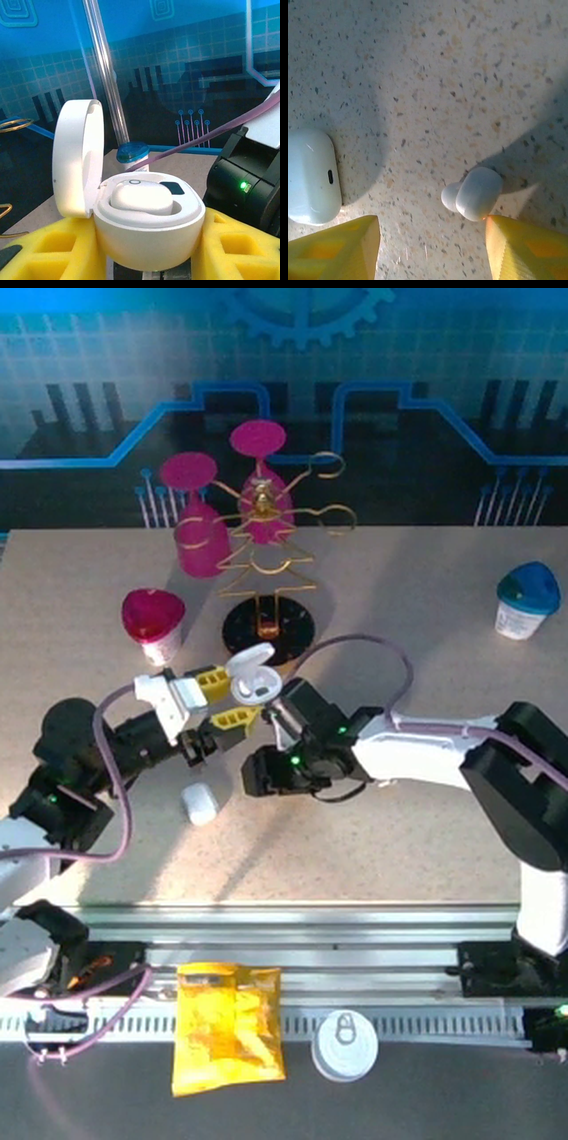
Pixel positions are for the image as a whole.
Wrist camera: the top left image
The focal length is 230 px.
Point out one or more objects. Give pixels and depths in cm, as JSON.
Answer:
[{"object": "lid", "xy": [79, 157], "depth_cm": 5.9}, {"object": "open charging case", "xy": [146, 224], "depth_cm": 6.3}]

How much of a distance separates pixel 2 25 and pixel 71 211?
68.0 cm

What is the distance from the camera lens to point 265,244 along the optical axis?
0.061 meters

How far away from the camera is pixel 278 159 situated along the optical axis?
0.159 metres

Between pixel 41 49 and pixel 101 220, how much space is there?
0.721 metres

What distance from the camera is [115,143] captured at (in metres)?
0.968

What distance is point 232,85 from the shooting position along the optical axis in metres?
0.683

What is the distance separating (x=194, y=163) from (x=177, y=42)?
385mm

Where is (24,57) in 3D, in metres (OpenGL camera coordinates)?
(-0.317, 0.228, -0.624)

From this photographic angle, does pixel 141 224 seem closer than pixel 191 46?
Yes

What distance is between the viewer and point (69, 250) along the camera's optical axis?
7.0 centimetres

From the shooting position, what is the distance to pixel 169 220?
65 millimetres

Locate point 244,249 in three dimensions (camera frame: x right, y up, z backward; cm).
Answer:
(3.1, -3.3, -6.7)

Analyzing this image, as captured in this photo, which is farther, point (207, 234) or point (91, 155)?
point (91, 155)

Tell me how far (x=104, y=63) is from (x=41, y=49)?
24.3cm

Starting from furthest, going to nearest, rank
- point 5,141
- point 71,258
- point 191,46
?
1. point 191,46
2. point 5,141
3. point 71,258

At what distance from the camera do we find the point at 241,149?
19.5 centimetres

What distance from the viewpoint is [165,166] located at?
0.737 m
